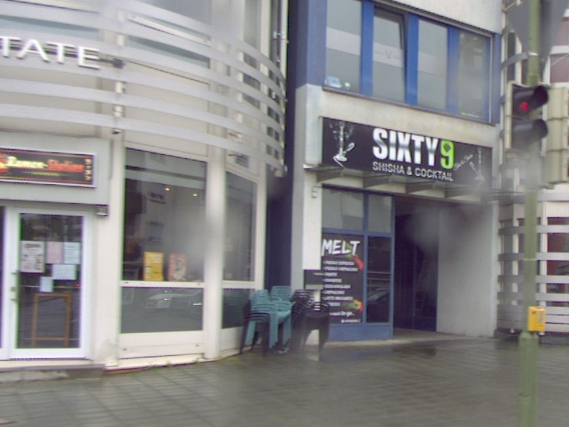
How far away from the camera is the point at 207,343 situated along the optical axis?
10.9 m

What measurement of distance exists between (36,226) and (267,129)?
506cm

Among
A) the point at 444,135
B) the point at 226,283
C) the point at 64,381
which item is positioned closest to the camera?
the point at 64,381

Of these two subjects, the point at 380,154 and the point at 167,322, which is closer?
the point at 167,322

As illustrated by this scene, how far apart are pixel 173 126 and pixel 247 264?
4.15 meters

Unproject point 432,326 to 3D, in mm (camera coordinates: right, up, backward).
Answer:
(3872, -2830, -16964)

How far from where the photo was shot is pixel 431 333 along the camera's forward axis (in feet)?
50.7

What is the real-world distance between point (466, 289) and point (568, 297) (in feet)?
9.05

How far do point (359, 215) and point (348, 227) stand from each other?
370mm

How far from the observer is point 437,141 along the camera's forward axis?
1438 centimetres

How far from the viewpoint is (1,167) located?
31.4 feet

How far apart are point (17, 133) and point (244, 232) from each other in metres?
5.01

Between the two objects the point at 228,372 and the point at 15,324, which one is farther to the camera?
the point at 15,324

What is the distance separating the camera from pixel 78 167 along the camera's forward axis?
9731 millimetres

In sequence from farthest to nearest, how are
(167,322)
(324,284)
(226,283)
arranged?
(324,284), (226,283), (167,322)

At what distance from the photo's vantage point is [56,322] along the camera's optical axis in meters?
11.6

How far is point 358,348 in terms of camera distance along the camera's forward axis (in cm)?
1240

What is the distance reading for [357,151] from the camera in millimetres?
13441

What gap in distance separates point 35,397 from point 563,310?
10.5 meters

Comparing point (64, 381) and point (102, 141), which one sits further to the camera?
point (102, 141)

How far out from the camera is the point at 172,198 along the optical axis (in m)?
16.4

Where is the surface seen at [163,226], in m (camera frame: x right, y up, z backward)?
(-2.80, -0.32, -16.19)

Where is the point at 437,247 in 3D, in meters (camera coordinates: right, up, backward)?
(4.00, -0.85, -17.04)
